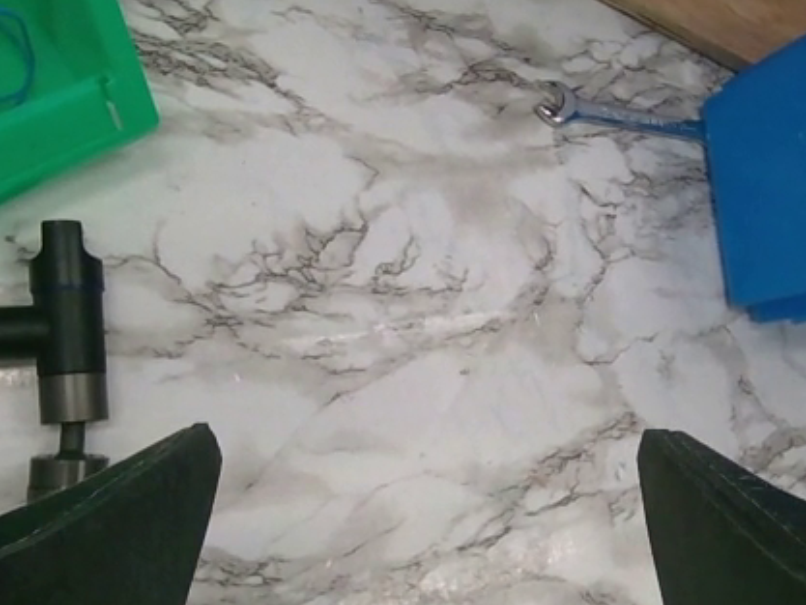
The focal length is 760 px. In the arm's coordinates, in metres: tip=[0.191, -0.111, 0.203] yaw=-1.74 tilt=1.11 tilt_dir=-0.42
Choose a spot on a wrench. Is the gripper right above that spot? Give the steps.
Wrench: at (561, 107)
Spot straight below the gripper: (244, 469)
Offset right in the picture: about 0.159 m
Offset up in the picture: about 0.198 m
Picture right, in the arm's axes = (cos(yaw), sin(yaw)) = (cos(-1.74), sin(-1.74)) = (-0.168, -0.986)
Picture up, in the arm's axes = (-sin(yaw), cos(yaw)) = (0.986, -0.168)
Move = offset right * picture right + offset up * picture up = 0.159 * (-0.168, -0.986) + 0.198 * (0.986, -0.168) = (0.169, -0.190) m
Target = tip + move = (0.191, -0.111) + (0.169, -0.190) = (0.360, -0.301) m
Distance to move = sqrt(0.169^2 + (-0.190)^2) = 0.254 m
Lined up (within 0.02 m)? 0.254 >= 0.02, so no
